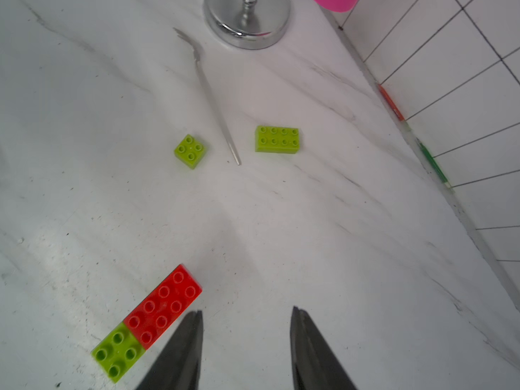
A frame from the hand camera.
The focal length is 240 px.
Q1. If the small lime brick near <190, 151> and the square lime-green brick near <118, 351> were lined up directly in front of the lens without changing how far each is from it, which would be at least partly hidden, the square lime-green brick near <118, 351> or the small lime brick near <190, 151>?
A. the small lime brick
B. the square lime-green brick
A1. A. the small lime brick

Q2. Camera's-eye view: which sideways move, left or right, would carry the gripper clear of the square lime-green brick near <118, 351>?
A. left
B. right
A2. B. right

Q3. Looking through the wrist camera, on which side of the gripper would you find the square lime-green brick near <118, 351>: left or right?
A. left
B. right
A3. A. left

